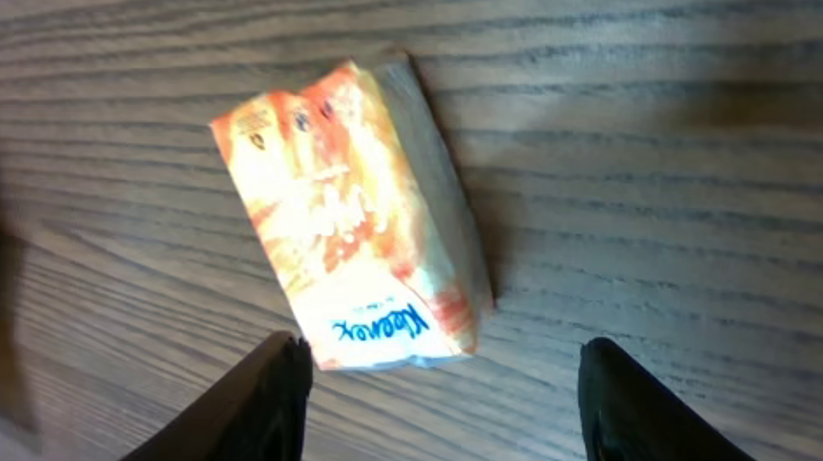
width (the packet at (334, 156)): 2.0 inches.
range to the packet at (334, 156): 5.1 inches.
